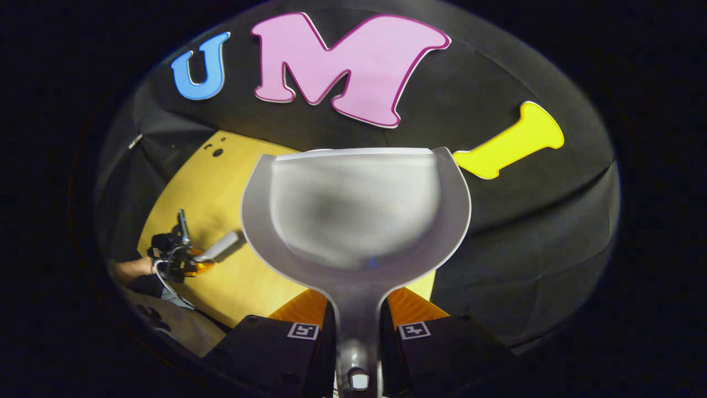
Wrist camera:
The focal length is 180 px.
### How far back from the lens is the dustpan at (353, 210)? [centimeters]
Around 16.9 cm.

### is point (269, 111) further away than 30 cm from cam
Yes.

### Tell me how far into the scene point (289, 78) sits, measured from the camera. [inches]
Around 10.5 in.

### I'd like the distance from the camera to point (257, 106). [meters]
Around 0.384 m.

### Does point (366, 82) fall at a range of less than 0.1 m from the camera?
No.

